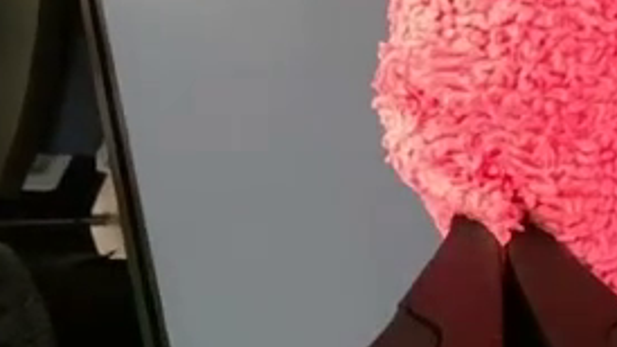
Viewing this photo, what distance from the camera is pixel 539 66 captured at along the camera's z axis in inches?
4.22

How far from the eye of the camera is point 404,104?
115 mm

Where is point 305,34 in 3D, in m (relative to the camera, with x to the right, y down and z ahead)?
(-0.001, -0.040, 0.209)

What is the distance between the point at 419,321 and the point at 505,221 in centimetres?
3.4

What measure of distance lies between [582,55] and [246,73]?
0.14 m

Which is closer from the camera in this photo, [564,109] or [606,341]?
[606,341]

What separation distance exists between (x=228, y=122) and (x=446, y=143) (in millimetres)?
143

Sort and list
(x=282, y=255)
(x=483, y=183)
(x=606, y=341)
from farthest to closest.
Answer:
(x=282, y=255)
(x=483, y=183)
(x=606, y=341)

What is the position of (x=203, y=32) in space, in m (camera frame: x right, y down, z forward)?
(-0.036, -0.050, 0.262)

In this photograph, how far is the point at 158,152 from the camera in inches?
11.27

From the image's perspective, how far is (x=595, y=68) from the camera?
107mm

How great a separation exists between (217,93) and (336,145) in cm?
7.0

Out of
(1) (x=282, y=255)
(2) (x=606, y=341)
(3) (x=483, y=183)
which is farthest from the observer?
(1) (x=282, y=255)

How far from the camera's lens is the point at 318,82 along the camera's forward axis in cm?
20.3

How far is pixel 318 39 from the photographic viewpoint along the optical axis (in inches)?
8.01

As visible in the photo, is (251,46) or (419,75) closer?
(419,75)

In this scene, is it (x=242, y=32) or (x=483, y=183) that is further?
(x=242, y=32)

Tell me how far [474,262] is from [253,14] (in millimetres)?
165

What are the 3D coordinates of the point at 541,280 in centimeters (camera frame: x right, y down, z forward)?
(2.6, 1.2, 7.9)

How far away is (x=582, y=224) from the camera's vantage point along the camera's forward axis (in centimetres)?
10.5

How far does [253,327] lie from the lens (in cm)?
22.7

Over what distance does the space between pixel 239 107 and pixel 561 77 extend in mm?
145

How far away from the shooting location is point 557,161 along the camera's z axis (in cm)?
10.6
